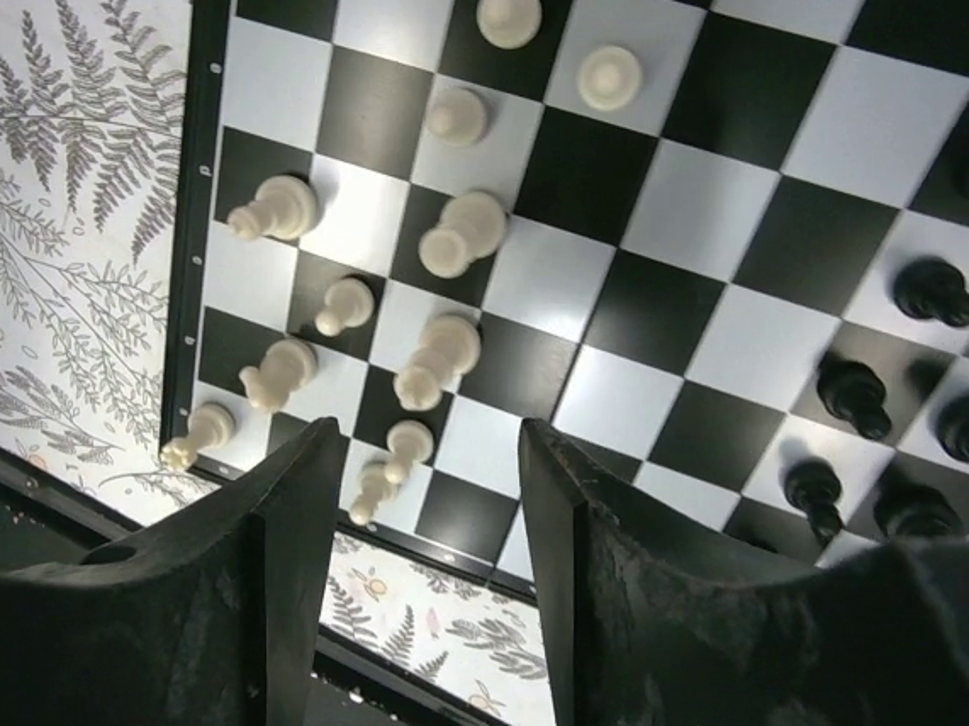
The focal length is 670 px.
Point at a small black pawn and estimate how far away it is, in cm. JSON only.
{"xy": [812, 487], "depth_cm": 19.6}
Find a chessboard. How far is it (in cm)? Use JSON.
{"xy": [710, 234], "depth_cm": 18.3}
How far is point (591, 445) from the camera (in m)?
0.217
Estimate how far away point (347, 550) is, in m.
0.285
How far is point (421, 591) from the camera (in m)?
0.283
